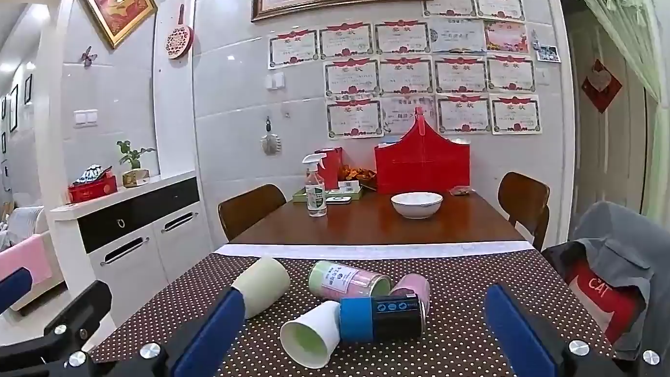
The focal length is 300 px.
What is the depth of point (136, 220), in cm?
113.1
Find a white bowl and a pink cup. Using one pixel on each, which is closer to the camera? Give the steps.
White bowl: pixel (415, 206), depth ≈ 91.0 cm
Pink cup: pixel (412, 284), depth ≈ 44.5 cm
Compare the depths: 44.5 < 91.0
Closer: pink cup
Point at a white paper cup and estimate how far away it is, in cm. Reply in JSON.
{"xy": [309, 339], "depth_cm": 37.3}
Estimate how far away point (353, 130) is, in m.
1.482
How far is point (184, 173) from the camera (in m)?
1.516
